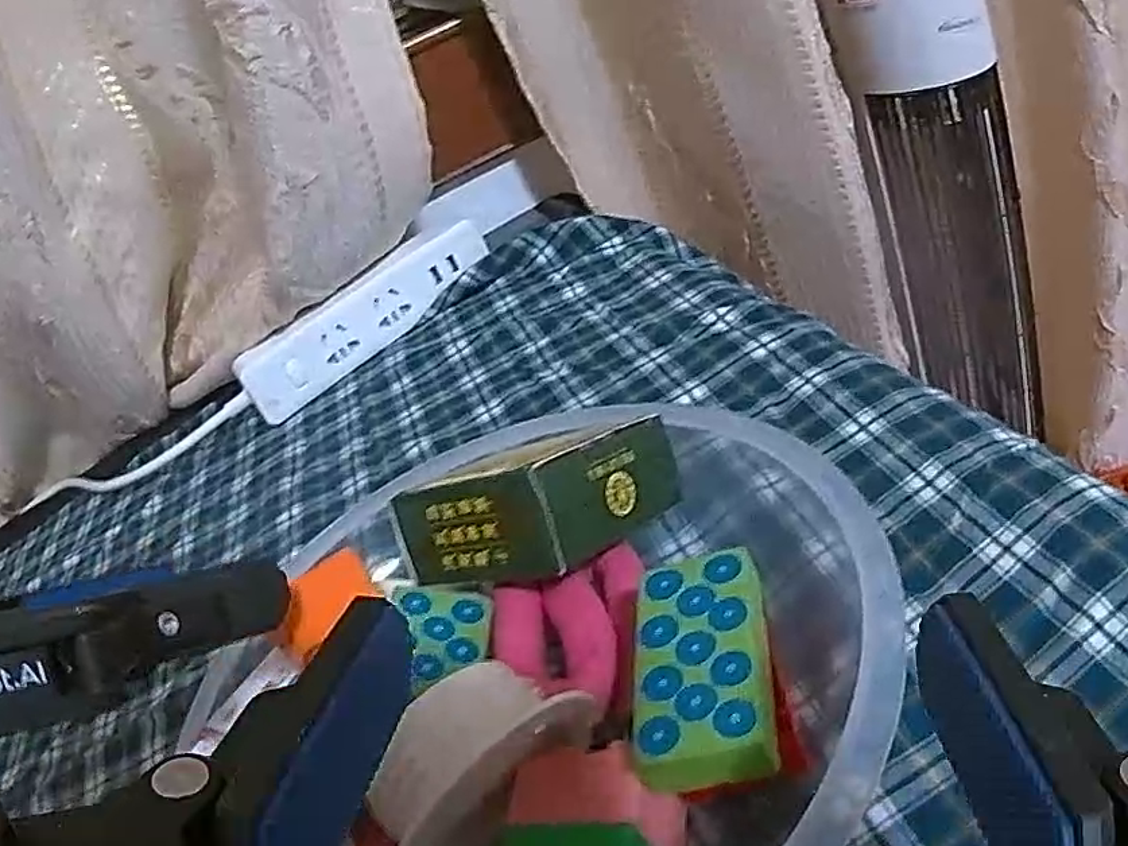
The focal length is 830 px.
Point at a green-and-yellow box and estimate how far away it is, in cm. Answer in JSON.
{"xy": [533, 509], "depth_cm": 21.9}
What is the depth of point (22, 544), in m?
0.495
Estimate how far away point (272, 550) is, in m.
0.361
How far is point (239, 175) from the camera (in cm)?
52.6
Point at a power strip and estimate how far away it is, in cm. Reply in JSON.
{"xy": [286, 369], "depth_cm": 48.1}
